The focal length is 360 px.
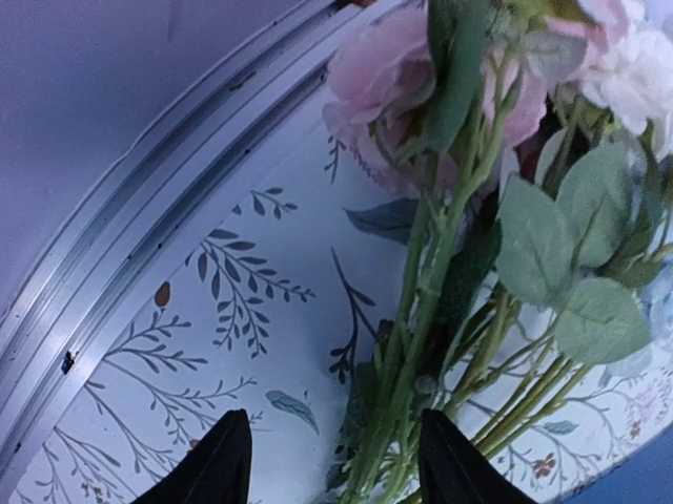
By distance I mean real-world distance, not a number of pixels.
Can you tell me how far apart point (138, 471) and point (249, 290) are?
0.09 meters

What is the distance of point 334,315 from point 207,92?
5.04 inches

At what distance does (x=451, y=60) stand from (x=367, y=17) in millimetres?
99

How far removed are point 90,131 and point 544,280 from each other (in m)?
0.18

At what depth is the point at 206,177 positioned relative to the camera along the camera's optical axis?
5.01 inches

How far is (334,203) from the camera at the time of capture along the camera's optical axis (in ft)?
0.42

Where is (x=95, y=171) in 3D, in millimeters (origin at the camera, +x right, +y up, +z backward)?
(-112, 36, -140)

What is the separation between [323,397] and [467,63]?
0.12m

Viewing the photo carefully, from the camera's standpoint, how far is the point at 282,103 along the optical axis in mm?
139

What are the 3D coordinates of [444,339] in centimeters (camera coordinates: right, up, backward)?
(3.4, -2.9, -10.6)

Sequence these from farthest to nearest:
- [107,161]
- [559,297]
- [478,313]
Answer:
[107,161]
[478,313]
[559,297]

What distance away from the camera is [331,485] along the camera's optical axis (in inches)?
4.71

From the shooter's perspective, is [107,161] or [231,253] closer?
[231,253]

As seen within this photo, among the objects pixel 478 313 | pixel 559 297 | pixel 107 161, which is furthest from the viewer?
pixel 107 161

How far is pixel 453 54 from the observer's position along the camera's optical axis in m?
0.08

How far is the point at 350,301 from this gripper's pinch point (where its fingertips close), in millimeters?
47

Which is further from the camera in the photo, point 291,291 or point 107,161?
point 107,161

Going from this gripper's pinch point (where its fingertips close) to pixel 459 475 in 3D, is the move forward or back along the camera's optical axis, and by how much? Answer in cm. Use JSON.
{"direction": "back", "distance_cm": 3.3}

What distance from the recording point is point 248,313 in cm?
12.0

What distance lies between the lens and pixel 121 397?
0.357 feet

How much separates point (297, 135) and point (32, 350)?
0.14 m

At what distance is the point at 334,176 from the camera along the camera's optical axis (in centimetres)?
13.0

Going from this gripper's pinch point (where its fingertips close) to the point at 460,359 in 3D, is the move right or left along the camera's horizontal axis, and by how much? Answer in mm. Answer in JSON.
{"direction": "right", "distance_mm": 49}

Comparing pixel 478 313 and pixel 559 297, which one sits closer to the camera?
pixel 559 297

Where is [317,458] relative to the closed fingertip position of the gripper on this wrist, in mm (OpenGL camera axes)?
(-7, -28, -26)

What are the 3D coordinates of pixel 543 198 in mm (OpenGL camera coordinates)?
(64, 15, -96)

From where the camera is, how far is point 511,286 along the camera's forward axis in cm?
10.2
